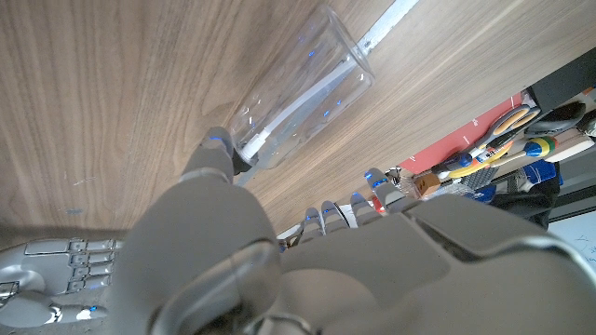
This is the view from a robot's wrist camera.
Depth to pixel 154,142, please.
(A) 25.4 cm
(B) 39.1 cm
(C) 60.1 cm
A

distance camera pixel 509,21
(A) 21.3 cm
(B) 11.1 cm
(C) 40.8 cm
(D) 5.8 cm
A

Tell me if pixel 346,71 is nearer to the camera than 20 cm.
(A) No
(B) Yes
B

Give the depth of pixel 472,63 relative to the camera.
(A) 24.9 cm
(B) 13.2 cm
A

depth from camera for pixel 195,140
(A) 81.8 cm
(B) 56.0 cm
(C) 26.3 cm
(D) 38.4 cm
C

